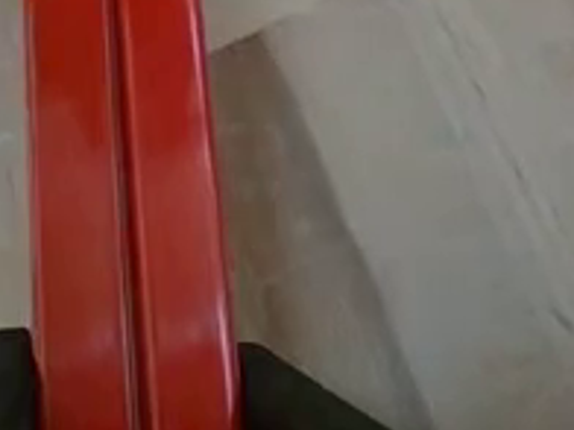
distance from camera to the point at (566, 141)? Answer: Approx. 12.2 cm
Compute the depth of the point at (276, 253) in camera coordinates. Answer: Approx. 12.5 cm
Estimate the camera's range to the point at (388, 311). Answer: Approx. 12.1 cm
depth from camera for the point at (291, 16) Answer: Approx. 13.3 cm
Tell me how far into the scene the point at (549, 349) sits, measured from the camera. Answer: Approx. 11.7 cm
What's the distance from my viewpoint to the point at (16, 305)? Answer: Approx. 13.0 cm
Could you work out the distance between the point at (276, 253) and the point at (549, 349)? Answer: Approx. 3.3 cm
